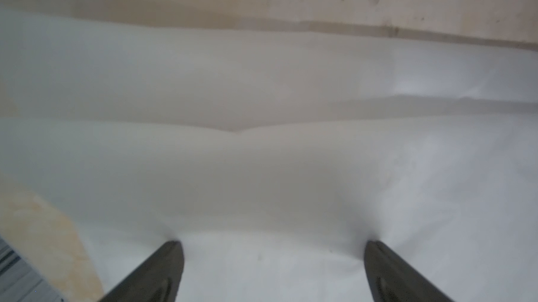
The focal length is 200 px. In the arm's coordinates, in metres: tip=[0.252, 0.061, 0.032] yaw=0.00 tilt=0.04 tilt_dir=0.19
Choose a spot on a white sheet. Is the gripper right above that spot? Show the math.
White sheet: at (426, 176)
Where the gripper would land: (266, 233)
Offset right in the image ≈ 0.069 m
Offset up in the image ≈ 0.033 m
Image right, in the arm's axes = (cos(yaw), sin(yaw)) = (cos(0.00), sin(0.00)) = (1.000, 0.000)
Image up, in the arm's axes = (-sin(yaw), cos(yaw)) = (0.000, 1.000)
Move = offset right * image right + offset up * image up = 0.069 * (1.000, 0.000) + 0.033 * (0.000, 1.000) = (0.069, 0.033) m
New position = tip + move = (0.252, 0.061) + (0.069, 0.033) = (0.321, 0.094) m
Length of the move = sqrt(0.069^2 + 0.033^2) = 0.076 m
Lined up (within 0.02 m)? 0.076 >= 0.02, so no
